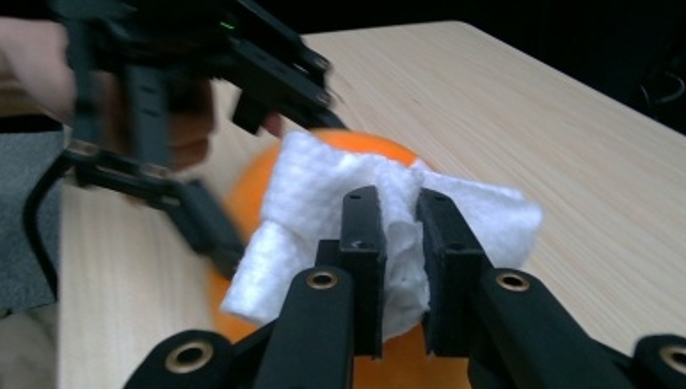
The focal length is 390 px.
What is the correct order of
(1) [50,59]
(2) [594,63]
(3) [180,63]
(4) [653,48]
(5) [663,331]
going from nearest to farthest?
(3) [180,63]
(1) [50,59]
(5) [663,331]
(4) [653,48]
(2) [594,63]

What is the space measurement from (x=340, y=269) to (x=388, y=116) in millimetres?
356

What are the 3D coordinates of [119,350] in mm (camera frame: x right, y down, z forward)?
(-117, 83, 207)

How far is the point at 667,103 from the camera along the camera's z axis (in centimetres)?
144.9

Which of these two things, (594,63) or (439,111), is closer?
(439,111)

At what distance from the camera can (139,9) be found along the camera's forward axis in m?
0.148

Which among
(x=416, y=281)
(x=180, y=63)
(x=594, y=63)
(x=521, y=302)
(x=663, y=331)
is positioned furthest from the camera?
(x=594, y=63)

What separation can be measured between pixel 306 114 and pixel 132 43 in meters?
0.074

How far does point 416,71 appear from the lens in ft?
1.637

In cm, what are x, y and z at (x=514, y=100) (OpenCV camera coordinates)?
(20.8, -11.4, 45.9)

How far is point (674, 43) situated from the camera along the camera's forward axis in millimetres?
1365

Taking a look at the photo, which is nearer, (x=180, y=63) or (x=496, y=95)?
(x=180, y=63)

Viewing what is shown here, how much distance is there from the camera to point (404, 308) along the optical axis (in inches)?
3.19

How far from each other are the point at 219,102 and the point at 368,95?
0.164m

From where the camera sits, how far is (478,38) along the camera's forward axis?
61.6cm

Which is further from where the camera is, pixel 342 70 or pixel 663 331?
pixel 342 70

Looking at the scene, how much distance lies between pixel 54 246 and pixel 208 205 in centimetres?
121.5

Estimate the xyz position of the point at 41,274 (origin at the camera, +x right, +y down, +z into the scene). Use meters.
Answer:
(-0.773, 0.206, 1.013)

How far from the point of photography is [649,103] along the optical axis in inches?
56.54

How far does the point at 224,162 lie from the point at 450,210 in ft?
0.910

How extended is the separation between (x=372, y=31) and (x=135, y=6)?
0.508 meters

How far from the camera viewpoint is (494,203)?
9.9 cm

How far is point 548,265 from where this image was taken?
0.269 m
